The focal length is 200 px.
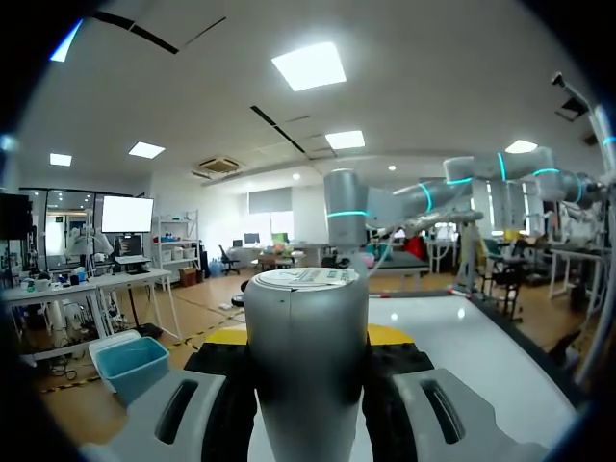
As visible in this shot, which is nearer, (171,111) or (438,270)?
(171,111)

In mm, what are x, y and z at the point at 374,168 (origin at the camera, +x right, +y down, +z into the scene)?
(1431, -1599, 4365)

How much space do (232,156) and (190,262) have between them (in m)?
2.74

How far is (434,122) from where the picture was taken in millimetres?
2322

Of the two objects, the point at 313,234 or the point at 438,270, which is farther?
the point at 313,234

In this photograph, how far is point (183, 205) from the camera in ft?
14.21

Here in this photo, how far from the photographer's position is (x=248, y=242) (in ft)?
18.56

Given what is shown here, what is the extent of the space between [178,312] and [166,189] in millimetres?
3156

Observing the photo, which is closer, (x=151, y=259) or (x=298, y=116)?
(x=298, y=116)

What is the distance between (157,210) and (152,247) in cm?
86.6

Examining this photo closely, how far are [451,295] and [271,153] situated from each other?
3.80 metres

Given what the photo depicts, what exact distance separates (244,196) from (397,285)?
4871mm

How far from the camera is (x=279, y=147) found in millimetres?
3433

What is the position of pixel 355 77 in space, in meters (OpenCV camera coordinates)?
(0.452, -1.699, 1.624)

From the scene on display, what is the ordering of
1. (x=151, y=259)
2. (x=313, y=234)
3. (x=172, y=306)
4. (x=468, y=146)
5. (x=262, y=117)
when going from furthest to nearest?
(x=313, y=234) → (x=151, y=259) → (x=468, y=146) → (x=262, y=117) → (x=172, y=306)

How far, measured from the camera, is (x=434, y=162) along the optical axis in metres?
3.67

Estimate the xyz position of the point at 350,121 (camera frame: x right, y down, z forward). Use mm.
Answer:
(559, -1715, 2617)

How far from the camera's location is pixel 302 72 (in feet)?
4.86

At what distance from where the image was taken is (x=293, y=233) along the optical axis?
17.832 feet

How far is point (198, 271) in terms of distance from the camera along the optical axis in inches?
160.18

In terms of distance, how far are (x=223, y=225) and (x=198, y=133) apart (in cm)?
348.7

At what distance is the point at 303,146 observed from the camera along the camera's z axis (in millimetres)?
3480

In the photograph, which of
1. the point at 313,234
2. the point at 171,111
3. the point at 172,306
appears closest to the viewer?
the point at 172,306
